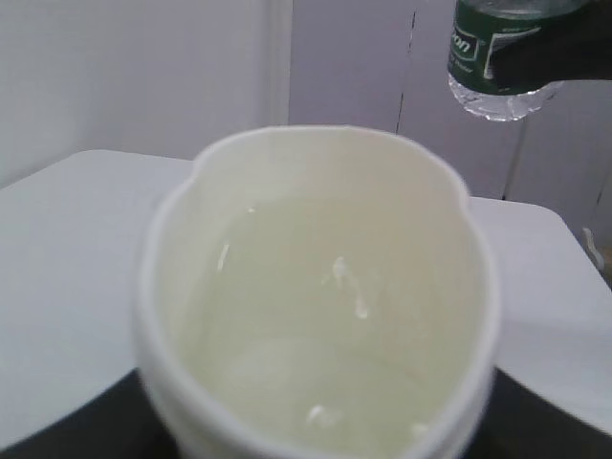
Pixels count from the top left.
Which lies at the greater depth: the surface at (90, 54) or the surface at (555, 121)? the surface at (555, 121)
How far does the surface at (394, 15) lie from the point of view of this shot? 1.43 m
Distance from camera to the surface at (40, 85): does it exceed 0.77 m? Yes or no? no
The surface at (504, 396): less than 0.04 m from camera? Yes or no? no
What is the direct line distance between the surface at (90, 54) and the surface at (545, 189)? 1.56 m
the depth at the surface at (545, 189)? 1.67 m
The surface at (367, 122) is how far from the camera? 1.58 m
